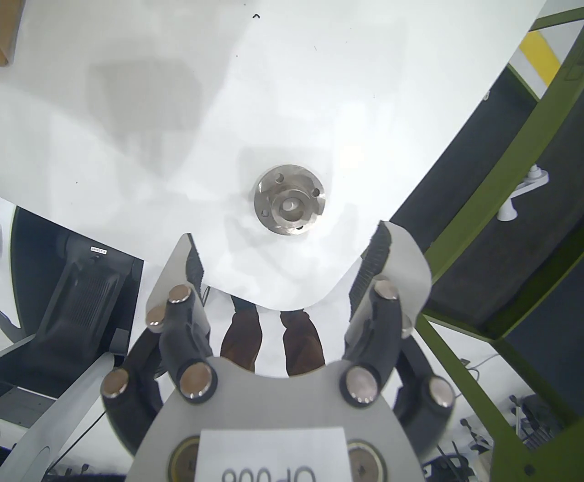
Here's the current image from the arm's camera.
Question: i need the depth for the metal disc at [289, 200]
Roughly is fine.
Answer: ~165 millimetres

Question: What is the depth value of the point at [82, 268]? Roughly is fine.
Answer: ~581 millimetres

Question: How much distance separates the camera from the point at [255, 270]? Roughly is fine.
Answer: ~206 millimetres

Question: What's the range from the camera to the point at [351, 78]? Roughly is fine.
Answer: ~143 millimetres

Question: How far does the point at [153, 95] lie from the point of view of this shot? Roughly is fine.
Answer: ~142 millimetres

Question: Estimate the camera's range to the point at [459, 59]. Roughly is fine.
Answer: ~138 millimetres

